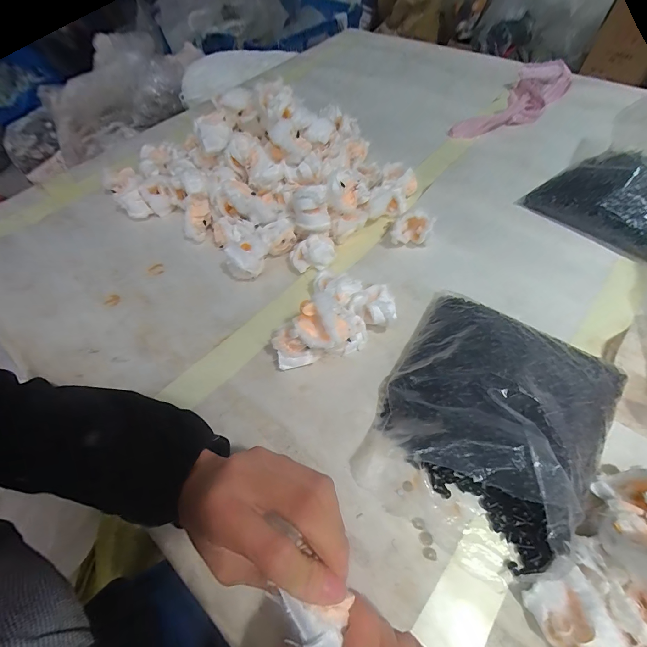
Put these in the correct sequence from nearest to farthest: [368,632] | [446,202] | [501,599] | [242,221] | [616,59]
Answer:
[368,632]
[501,599]
[242,221]
[446,202]
[616,59]

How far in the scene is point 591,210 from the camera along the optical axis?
434mm

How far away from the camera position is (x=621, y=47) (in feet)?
4.54

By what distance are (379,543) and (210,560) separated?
14.3cm

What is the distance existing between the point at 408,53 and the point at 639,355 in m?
0.81

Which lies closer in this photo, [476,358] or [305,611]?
[305,611]

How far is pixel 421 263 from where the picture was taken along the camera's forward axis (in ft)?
1.49

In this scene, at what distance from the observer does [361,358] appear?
375 mm

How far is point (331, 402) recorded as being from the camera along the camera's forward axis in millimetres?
345

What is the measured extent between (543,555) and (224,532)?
259mm

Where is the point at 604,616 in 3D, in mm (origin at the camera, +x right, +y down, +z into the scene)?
(192, 200, 223)

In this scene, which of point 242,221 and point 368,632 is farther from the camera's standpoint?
point 242,221

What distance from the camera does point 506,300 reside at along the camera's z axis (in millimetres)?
415

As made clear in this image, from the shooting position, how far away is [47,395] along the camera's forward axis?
0.32 m

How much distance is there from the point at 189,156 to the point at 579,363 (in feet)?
1.98

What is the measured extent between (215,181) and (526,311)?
1.487ft

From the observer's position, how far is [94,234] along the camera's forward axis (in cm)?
49.7

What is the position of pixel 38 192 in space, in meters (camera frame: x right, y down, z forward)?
(-0.471, -0.217, 0.540)

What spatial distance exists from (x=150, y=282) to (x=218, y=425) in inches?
9.07

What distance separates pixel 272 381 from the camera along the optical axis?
35.7 centimetres

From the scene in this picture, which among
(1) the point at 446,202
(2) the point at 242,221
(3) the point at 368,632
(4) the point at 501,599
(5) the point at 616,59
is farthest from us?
(5) the point at 616,59

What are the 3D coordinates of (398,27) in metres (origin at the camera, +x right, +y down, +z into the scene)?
(0.405, -1.598, 1.765)

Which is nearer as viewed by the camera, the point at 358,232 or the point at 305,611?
the point at 305,611
